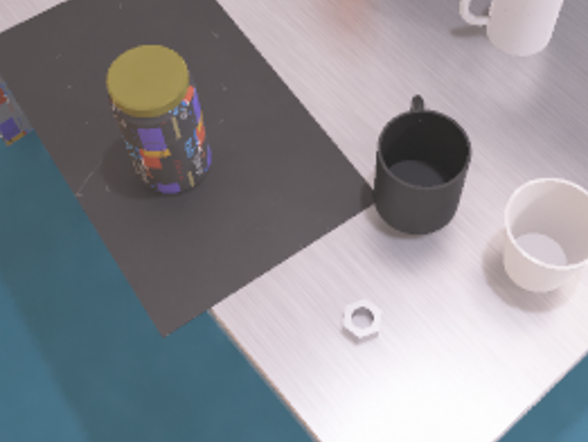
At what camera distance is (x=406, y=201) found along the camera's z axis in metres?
0.763

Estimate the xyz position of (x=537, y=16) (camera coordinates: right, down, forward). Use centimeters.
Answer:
(24.9, -20.8, 85.0)

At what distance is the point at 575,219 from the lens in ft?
2.513

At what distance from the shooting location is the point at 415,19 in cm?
93.6

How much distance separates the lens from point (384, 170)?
2.459 feet

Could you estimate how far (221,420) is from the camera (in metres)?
1.457

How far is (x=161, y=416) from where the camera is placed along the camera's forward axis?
4.806ft

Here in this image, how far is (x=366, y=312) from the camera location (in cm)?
78.0

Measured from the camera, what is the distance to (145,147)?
76.8 cm
